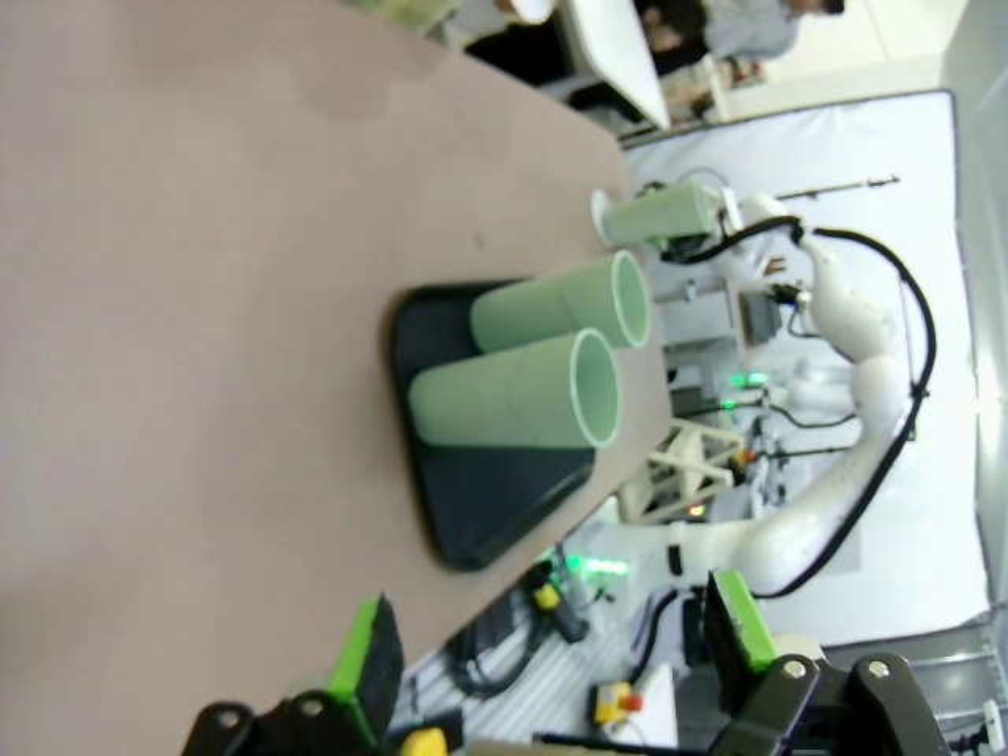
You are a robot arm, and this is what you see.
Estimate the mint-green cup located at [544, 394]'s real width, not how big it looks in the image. Approx. 7.3 centimeters.
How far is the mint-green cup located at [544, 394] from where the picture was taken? Approx. 39.2 centimeters.
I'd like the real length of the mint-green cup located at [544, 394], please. Approx. 16.9 centimeters.
